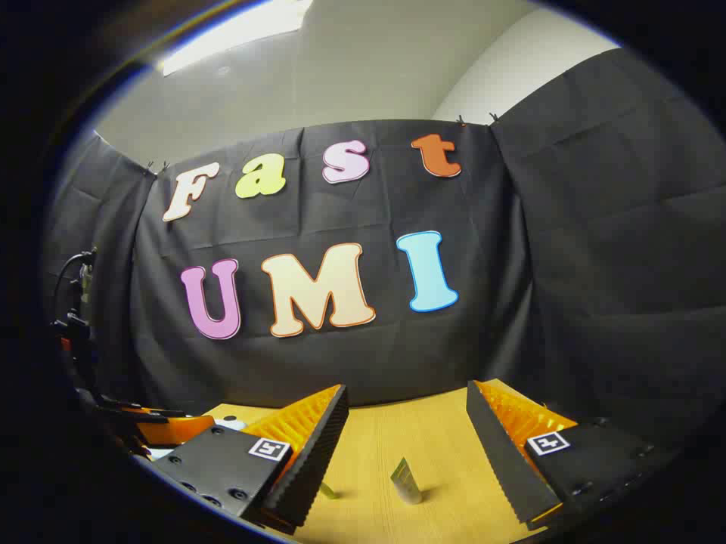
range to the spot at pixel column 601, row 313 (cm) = 52.0
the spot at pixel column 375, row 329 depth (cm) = 82.1
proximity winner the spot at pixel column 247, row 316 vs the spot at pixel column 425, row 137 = spot at pixel column 247, row 316
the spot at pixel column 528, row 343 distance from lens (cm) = 83.5
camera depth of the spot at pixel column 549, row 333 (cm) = 77.3
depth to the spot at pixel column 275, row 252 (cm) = 89.1
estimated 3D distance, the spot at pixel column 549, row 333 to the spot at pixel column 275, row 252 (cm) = 118.4
